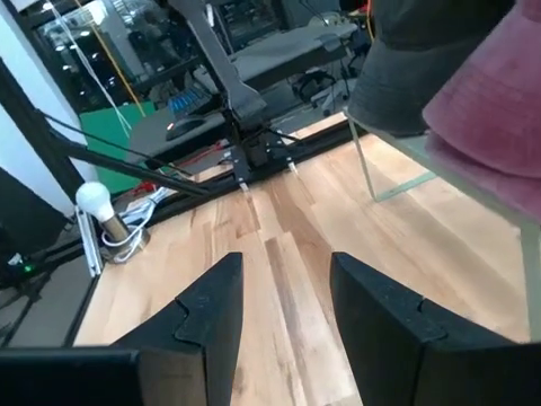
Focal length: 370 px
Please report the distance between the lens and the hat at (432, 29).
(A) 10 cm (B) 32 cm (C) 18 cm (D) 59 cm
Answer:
B
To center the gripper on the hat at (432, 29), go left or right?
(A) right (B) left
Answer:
A
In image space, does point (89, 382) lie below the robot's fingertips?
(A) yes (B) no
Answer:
A
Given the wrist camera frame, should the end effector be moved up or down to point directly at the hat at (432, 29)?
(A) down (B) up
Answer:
B
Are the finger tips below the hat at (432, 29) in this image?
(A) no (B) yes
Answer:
B
